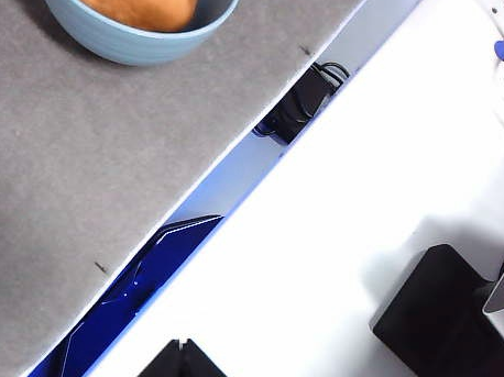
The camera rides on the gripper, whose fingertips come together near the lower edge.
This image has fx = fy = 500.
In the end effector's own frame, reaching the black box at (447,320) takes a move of 0.176 m to the right, 0.087 m down and 0.192 m forward.
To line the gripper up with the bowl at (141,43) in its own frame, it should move 0.022 m to the left and 0.083 m up.
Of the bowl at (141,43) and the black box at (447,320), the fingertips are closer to the bowl.
